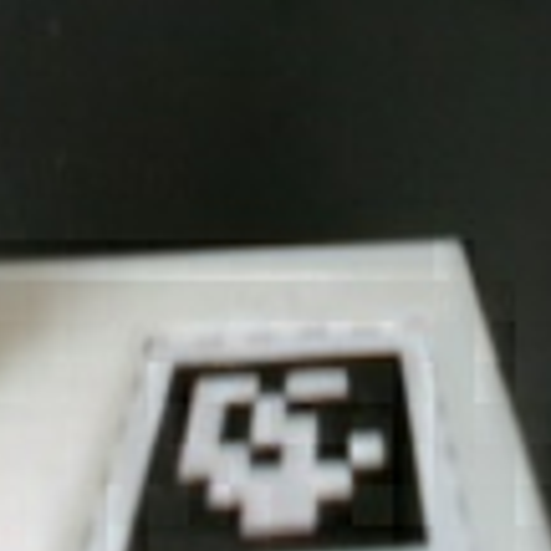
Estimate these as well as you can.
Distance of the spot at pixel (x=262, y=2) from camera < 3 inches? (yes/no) no
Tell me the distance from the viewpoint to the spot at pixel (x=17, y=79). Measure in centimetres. around 14 centimetres
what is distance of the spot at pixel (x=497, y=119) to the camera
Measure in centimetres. around 13 centimetres
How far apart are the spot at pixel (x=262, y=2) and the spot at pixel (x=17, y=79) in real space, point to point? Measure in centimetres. around 4 centimetres
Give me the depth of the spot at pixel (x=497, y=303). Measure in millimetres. around 139 millimetres
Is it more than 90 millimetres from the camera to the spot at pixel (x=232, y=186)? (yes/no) yes
